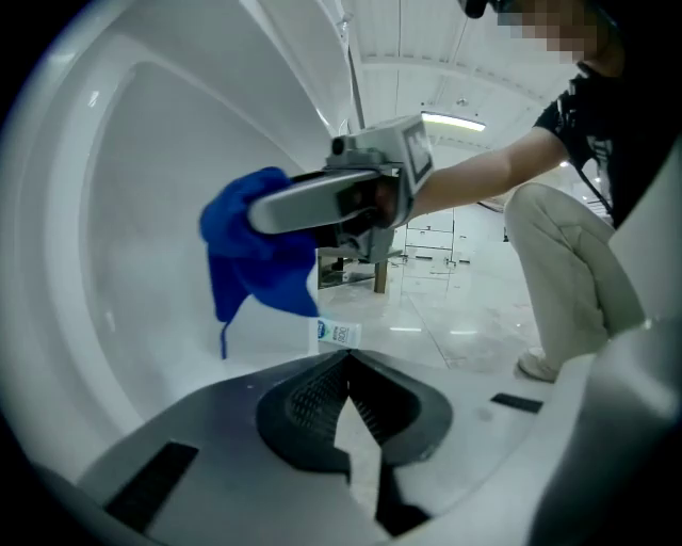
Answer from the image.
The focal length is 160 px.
Does the small bottle at pixel column 336, row 334 sit beyond the 200 mm mark from the camera? Answer in JSON.
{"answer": true}

How far is the small bottle at pixel column 336, row 334 away from the dangling cloth at pixel column 252, row 271 in millimeters? Answer in JSON.
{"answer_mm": 318}

Estimate the true distance between the spot at pixel column 323, row 319 and the spot at pixel column 398, row 379. [millimeters] Answer in JSON.
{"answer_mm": 351}

